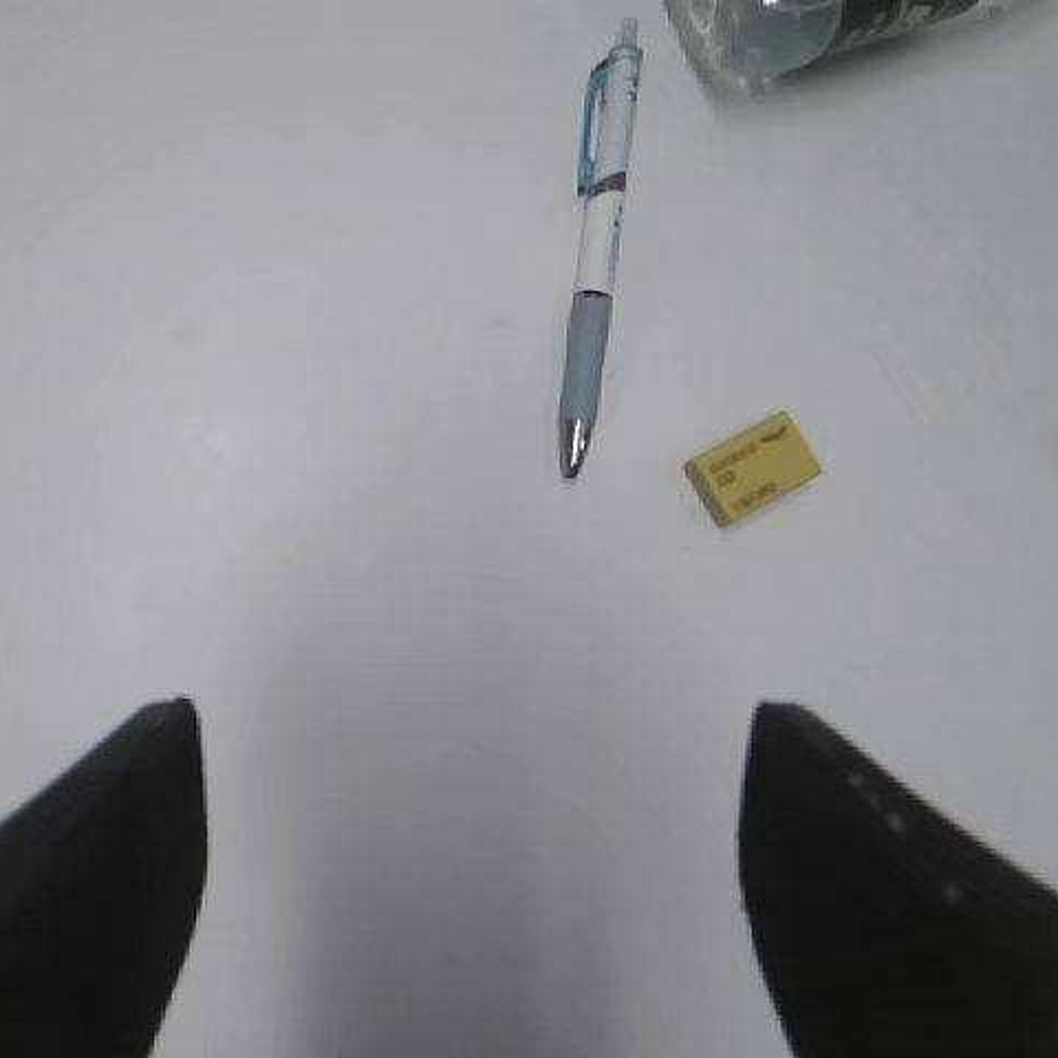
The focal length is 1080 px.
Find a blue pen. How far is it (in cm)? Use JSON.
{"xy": [596, 232], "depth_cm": 31.6}
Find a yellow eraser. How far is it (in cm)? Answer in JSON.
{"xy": [754, 463], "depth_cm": 30.3}
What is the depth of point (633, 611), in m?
0.303
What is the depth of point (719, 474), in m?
0.302
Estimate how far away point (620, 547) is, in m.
0.306
